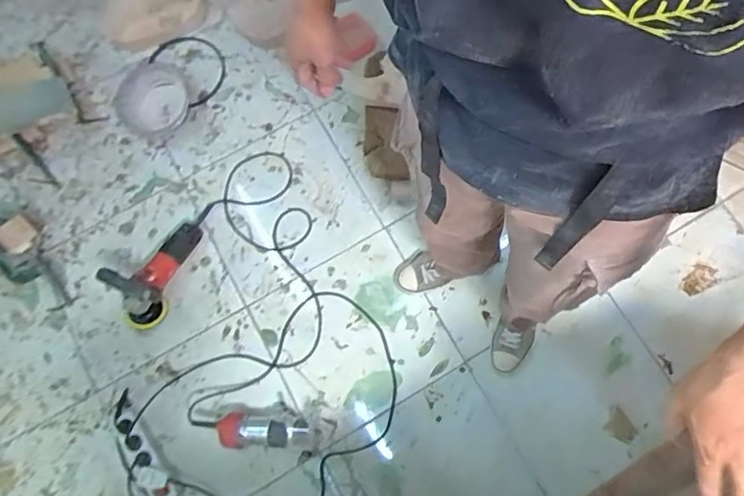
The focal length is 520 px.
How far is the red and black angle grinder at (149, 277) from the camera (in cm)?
125.4
